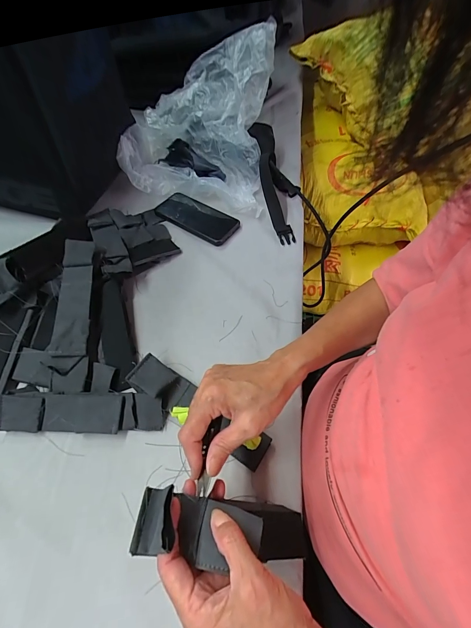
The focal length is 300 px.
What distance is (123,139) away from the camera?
0.566 meters

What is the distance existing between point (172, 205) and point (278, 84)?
0.546 metres

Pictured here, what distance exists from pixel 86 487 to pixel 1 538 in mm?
90

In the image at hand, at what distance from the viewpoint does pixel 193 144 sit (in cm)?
62.4

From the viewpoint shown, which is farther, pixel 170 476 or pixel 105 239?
pixel 105 239

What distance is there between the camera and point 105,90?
615mm

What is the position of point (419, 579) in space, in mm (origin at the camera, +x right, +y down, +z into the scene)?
(114, 164, 185)

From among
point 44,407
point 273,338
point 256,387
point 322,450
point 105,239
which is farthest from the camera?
point 105,239

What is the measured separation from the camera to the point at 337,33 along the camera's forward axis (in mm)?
766

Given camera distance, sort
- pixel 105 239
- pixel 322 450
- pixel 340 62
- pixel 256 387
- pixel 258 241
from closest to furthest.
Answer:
pixel 256 387 → pixel 322 450 → pixel 105 239 → pixel 258 241 → pixel 340 62

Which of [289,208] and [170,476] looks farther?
[289,208]

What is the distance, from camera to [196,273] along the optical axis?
52.3 centimetres

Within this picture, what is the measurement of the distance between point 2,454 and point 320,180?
34.83 inches

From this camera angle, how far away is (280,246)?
557 millimetres

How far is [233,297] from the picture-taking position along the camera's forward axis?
495 mm

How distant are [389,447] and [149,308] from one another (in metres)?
0.368

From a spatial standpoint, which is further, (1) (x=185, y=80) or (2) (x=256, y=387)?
(1) (x=185, y=80)

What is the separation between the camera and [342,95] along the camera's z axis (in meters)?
0.832

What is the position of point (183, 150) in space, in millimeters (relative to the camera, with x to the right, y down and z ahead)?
(-105, -330, 603)

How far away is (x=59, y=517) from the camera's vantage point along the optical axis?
1.076 ft

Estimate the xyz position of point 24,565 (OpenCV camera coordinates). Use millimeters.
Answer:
(-216, 258, 306)

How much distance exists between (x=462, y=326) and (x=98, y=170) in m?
0.658

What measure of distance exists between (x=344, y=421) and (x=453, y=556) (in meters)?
0.140
